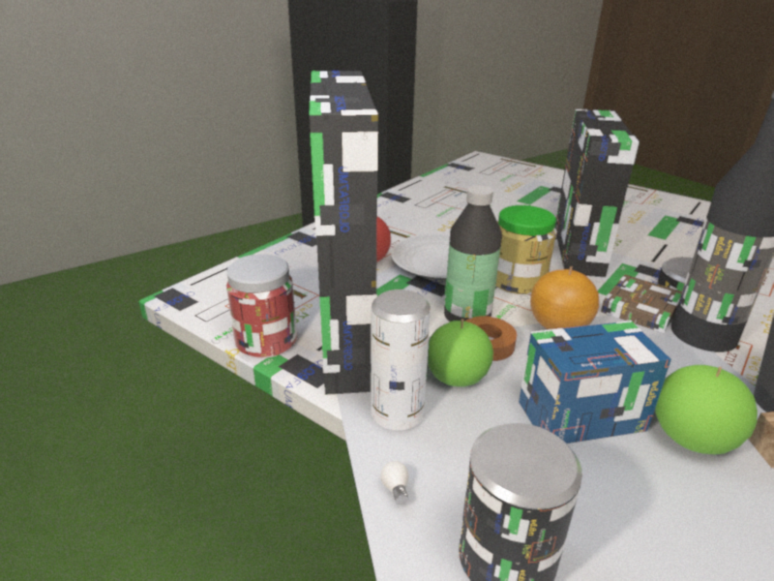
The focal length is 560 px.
### Measure the straight-line distance from the box at (593, 190) to the jar at (261, 305). Answer in a sentence.
From the box at (593, 190) to the jar at (261, 305) it is 471 mm.

### Say whether the box at (593, 190) sits closer to the lens than the jar at (261, 305) does. (yes/no)
No.

### How far is the can at (399, 358) from where the picture was taken? Answer in a sentence.
The can at (399, 358) has a depth from the camera of 502 mm.

### Estimate the true distance between the bulb at (396, 480) and the can at (399, 358). Answer in a sentence.
A string stretched from the bulb at (396, 480) to the can at (399, 358) would measure 103 mm.

### Estimate depth: the bulb at (396, 480). Answer in a sentence.
The depth of the bulb at (396, 480) is 474 mm.

### Need the closer of the point at (555, 318) and the point at (673, 284) to the camera. Answer in a sentence.
Comparing the point at (555, 318) and the point at (673, 284), the smaller distance from the camera belongs to the point at (555, 318).

### I want to know how far the point at (673, 284) is from the point at (711, 298). Answer in a sentence.
A string stretched from the point at (673, 284) to the point at (711, 298) would measure 125 mm.

